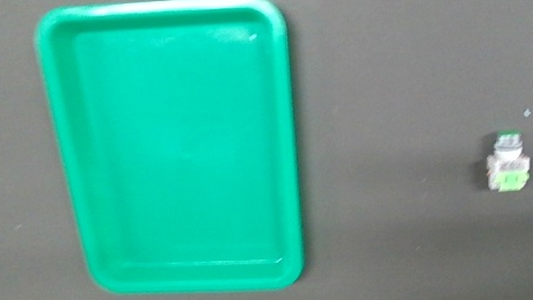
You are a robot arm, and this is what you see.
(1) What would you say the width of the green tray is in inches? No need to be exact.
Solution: approx. 11 inches
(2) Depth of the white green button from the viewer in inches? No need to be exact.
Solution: approx. 19 inches
